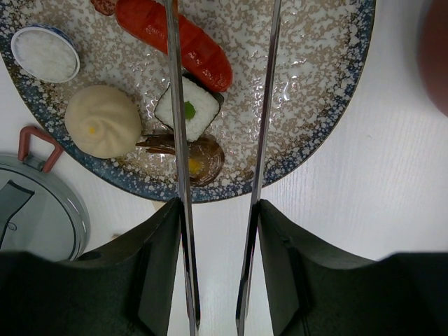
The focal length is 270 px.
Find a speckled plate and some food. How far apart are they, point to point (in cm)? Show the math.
Speckled plate: at (325, 33), depth ≈ 20.1 cm
Food: at (103, 124), depth ≈ 20.5 cm
Offset in the image plane ≈ 18.0 cm
Depth offset = 20.5 - 20.1 = 0.4 cm
Total distance = √(offset in the image plane² + depth offset²) = √(18.0² + 0.4²) = 18.0 cm
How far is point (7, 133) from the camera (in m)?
0.254
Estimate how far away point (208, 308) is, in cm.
33.3
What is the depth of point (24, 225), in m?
0.284
